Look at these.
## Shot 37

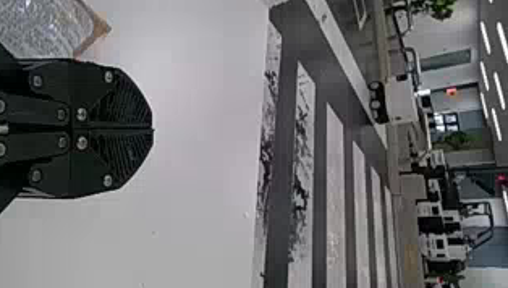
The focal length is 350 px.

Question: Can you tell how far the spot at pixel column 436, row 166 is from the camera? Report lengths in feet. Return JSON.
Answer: {"estimate_ft": 28.2}

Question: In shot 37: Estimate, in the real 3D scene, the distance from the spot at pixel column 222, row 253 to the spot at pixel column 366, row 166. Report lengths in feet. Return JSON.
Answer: {"estimate_ft": 15.1}

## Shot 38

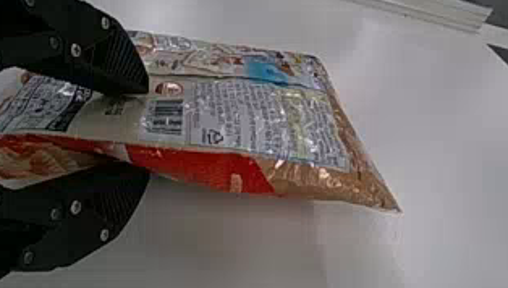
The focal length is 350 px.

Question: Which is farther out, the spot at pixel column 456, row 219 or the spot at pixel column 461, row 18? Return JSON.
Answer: {"estimate": "spot at pixel column 461, row 18"}

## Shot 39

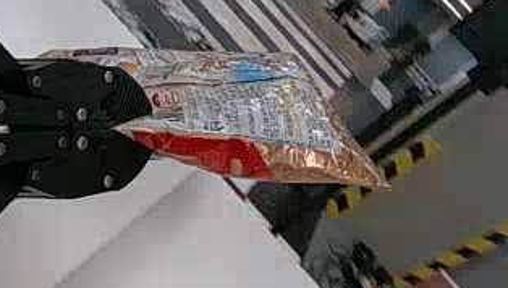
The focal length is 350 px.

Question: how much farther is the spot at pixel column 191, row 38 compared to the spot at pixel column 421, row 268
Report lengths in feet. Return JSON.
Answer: {"estimate_ft": 1.2}

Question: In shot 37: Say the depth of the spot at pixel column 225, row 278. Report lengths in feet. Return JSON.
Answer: {"estimate_ft": 1.6}

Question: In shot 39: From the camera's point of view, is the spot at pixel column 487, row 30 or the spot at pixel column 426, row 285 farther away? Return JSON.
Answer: {"estimate": "spot at pixel column 426, row 285"}

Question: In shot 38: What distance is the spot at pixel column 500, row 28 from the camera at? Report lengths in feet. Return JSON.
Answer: {"estimate_ft": 11.1}

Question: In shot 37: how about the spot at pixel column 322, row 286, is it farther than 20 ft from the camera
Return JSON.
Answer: {"estimate": false}

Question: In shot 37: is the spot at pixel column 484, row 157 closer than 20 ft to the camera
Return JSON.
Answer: {"estimate": false}

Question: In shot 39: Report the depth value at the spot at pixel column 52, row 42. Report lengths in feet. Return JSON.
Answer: {"estimate_ft": 1.4}

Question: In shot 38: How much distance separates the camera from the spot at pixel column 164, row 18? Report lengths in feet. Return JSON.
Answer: {"estimate_ft": 1.2}

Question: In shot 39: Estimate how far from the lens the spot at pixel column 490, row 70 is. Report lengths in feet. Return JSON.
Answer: {"estimate_ft": 3.6}

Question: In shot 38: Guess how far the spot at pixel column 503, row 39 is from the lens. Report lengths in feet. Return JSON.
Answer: {"estimate_ft": 10.3}

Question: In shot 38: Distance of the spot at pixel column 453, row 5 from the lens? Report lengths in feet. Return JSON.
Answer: {"estimate_ft": 1.9}

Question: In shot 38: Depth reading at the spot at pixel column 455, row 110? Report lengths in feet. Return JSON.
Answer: {"estimate_ft": 1.2}

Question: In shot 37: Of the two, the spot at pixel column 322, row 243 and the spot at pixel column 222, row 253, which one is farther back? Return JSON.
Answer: {"estimate": "spot at pixel column 322, row 243"}

